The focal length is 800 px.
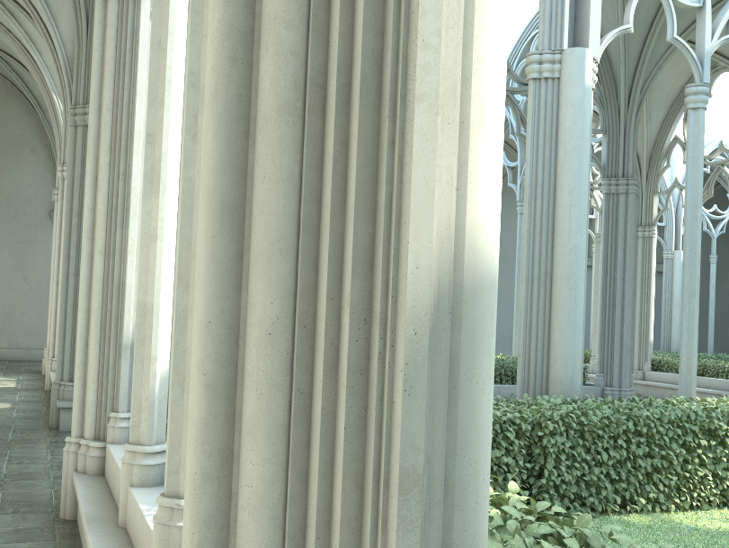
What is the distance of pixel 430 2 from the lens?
1.42m

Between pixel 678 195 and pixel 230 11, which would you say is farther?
pixel 678 195

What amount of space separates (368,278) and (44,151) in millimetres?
22482

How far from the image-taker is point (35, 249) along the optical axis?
21690mm

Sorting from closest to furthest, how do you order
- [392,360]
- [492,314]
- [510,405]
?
[392,360], [492,314], [510,405]

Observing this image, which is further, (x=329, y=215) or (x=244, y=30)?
(x=244, y=30)

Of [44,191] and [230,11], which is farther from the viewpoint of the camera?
[44,191]

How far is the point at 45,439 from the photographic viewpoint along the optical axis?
29.7 ft

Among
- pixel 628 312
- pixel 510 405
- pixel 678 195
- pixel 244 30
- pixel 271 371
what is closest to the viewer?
pixel 271 371

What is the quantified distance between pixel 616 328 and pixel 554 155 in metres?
6.69

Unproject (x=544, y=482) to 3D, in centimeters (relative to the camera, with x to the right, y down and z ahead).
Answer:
(135, 157, 595)

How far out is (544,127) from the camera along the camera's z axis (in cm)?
735

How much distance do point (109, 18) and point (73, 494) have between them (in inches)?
137

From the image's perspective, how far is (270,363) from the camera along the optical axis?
1.50m

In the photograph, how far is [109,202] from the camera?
579 cm

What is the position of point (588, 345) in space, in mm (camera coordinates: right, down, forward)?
(8051, 2589, 28604)

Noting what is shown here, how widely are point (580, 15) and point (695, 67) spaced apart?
1.45 m

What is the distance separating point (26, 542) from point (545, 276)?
4720 millimetres

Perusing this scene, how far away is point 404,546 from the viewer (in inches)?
53.9

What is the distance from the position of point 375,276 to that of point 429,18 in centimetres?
47

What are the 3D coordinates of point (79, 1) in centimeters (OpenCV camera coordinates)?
(-363, -347, 1027)

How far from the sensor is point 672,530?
232 inches

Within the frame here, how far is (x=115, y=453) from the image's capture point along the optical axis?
5190 millimetres
